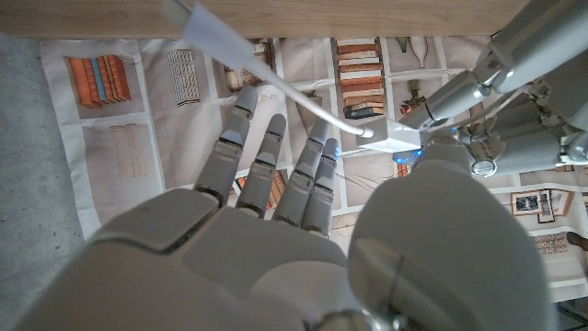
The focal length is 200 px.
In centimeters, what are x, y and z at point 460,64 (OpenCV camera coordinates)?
(51.6, -28.7, 63.2)

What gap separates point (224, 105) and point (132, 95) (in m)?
0.236

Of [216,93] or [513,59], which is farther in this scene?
[216,93]

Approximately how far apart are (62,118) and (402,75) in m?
0.925

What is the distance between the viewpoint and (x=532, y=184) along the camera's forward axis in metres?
0.637

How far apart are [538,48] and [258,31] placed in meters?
0.556

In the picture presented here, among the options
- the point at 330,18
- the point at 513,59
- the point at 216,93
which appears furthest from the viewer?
the point at 216,93

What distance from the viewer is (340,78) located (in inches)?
23.40

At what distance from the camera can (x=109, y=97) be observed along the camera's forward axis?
0.547 metres

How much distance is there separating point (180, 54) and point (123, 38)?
0.418ft

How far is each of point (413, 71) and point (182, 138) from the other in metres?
0.691

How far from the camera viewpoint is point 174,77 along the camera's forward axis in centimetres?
56.3

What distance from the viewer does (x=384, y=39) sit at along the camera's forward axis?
23.92 inches

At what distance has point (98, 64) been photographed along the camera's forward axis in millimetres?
538

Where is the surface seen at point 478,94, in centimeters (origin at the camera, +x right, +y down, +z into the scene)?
(11.2, -4.0, 12.4)

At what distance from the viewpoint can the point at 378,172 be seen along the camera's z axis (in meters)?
0.605

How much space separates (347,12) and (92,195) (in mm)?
778

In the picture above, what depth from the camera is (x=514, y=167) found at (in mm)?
138

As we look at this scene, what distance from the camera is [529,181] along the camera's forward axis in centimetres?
63.6

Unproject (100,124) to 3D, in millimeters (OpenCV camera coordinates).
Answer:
(-506, -98, 552)

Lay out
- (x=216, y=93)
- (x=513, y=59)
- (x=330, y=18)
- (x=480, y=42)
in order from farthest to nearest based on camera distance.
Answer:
(x=480, y=42)
(x=216, y=93)
(x=330, y=18)
(x=513, y=59)

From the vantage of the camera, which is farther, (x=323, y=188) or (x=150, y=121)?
(x=150, y=121)
